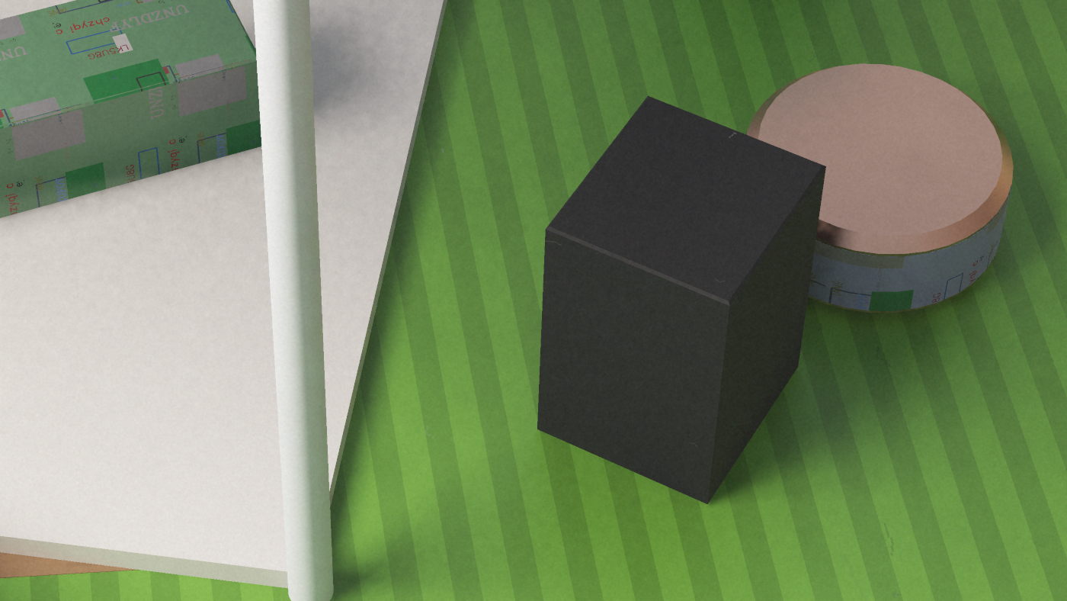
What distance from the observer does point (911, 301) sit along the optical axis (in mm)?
925

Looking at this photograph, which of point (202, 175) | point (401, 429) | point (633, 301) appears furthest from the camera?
point (202, 175)

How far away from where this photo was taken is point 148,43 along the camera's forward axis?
93.8 centimetres

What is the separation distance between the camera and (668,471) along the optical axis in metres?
0.878

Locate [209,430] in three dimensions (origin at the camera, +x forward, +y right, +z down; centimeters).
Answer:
(88.3, -9.7, 3.9)

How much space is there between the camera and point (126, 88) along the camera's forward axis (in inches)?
36.37

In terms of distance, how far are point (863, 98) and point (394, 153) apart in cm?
15.3

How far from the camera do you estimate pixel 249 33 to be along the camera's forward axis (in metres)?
1.001

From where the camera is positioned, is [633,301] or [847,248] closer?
[633,301]

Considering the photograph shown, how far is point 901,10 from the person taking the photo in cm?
102.9

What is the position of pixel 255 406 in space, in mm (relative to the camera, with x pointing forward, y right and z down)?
(890, -84, 32)

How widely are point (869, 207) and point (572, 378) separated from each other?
0.115 meters

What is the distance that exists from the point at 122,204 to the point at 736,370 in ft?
0.719

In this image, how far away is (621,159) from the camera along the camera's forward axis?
2.788 feet

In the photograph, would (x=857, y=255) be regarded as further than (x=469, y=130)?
No

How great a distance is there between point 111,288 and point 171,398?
0.050 metres

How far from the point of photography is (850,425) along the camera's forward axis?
2.958 feet
